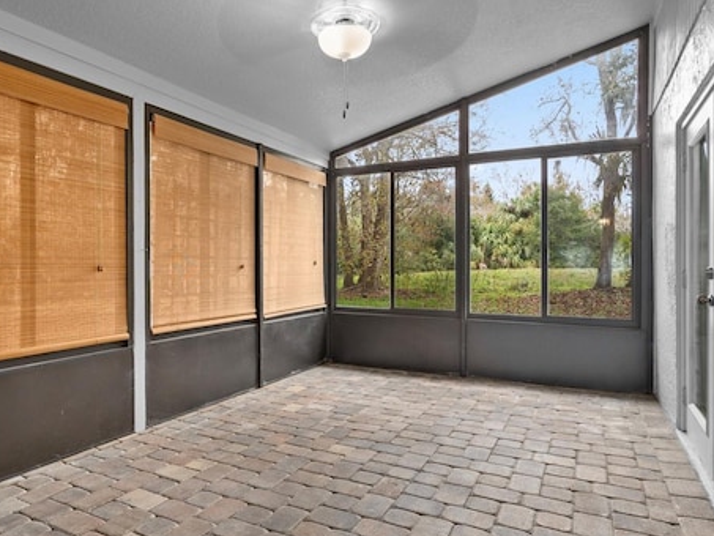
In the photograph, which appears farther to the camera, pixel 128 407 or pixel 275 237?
pixel 275 237

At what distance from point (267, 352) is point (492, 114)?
345 cm

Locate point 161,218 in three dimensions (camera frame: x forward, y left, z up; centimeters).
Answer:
(394, 152, 39)

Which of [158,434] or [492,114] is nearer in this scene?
[158,434]

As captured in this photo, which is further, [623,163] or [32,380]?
[623,163]

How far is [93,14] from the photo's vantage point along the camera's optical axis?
3018mm

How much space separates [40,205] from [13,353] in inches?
35.4

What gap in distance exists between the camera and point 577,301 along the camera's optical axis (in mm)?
5406

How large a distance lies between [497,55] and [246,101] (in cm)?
233

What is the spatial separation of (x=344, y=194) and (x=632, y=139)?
3056 mm

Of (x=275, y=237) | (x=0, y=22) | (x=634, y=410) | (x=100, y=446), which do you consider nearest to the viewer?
(x=0, y=22)

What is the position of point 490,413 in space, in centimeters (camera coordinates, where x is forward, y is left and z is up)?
(439, -108, -120)

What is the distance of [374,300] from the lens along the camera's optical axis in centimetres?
630

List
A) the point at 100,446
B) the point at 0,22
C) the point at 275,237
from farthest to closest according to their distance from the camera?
the point at 275,237, the point at 100,446, the point at 0,22

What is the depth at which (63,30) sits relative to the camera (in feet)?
10.2

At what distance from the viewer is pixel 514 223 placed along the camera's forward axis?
5.62 meters

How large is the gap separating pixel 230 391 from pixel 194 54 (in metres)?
2.87

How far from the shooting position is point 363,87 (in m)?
4.91

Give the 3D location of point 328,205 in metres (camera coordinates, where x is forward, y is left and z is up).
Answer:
(6.49, 0.37, 0.77)

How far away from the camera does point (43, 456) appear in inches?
119

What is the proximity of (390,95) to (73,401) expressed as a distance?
3.89 metres

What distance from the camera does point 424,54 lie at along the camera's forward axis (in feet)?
14.9

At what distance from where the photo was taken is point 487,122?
572cm
